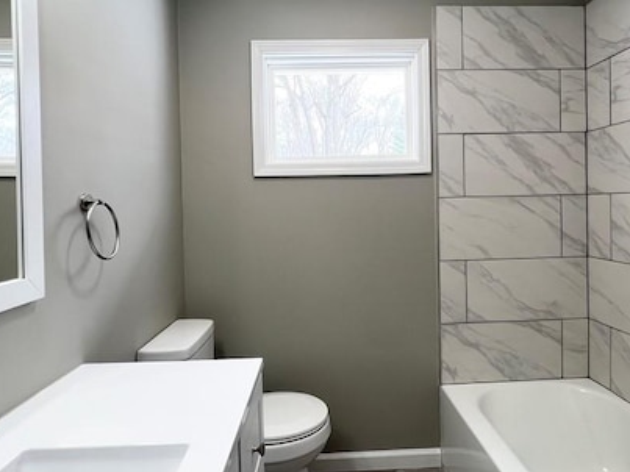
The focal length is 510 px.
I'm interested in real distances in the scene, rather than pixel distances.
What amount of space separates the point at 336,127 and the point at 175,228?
37.9 inches

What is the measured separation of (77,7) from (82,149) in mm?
401

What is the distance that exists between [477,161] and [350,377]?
4.18 ft

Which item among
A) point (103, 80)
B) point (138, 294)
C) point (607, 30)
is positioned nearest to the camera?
point (103, 80)

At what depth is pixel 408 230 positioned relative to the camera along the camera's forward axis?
260 cm

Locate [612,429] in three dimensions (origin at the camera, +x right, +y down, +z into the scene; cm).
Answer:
(135, 87, 232)

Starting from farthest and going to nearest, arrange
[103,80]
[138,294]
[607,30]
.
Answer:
[607,30], [138,294], [103,80]

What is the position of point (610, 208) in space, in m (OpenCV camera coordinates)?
(1.40, -0.13, 2.38)

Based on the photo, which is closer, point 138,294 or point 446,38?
point 138,294

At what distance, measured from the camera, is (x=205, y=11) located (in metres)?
2.53

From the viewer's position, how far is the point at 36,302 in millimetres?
1261

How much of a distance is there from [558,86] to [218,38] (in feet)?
5.73

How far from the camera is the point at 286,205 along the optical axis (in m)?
2.59

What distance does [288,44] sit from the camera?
2.53 metres

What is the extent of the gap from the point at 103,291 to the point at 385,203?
143cm

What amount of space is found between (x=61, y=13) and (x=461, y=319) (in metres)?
2.15

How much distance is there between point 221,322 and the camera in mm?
2623

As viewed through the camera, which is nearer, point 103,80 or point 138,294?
point 103,80

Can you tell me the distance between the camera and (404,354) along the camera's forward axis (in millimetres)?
2638

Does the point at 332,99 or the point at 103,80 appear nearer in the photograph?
the point at 103,80

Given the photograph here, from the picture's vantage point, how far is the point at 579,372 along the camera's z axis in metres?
2.64

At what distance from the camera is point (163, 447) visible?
3.12 ft

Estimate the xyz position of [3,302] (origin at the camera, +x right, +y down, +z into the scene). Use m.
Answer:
(-0.65, 0.14, 1.10)
